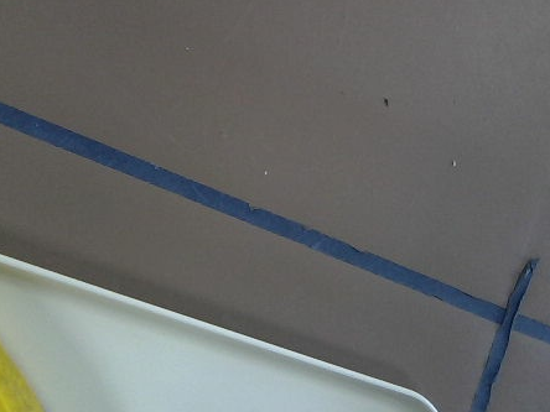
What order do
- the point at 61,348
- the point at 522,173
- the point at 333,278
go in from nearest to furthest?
the point at 61,348
the point at 333,278
the point at 522,173

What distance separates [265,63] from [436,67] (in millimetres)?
101

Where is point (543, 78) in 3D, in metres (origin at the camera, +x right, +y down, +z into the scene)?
(0.162, -0.077, 0.345)

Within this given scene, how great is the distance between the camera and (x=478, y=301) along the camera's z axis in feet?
1.11

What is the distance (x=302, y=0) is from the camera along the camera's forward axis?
12.31 inches

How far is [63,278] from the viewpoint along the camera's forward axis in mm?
280

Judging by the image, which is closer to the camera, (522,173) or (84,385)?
(84,385)

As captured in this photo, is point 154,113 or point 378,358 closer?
point 154,113

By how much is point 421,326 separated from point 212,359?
119 mm

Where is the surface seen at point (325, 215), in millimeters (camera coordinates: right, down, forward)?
(28, 5, 317)

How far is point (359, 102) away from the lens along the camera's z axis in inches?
12.62

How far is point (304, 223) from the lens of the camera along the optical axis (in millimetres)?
314

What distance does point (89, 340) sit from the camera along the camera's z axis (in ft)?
0.95

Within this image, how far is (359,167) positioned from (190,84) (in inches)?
4.07

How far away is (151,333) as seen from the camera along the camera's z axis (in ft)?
0.97

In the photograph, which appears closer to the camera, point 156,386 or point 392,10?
point 156,386

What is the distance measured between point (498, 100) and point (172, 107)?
0.19 metres

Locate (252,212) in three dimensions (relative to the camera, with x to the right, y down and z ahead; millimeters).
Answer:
(-12, 3, 308)

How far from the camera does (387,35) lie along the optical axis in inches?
12.74

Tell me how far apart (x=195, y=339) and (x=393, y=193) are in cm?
13.4

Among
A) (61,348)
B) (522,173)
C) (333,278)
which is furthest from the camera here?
(522,173)

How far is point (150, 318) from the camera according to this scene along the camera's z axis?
11.58 inches

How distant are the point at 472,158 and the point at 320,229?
101 millimetres
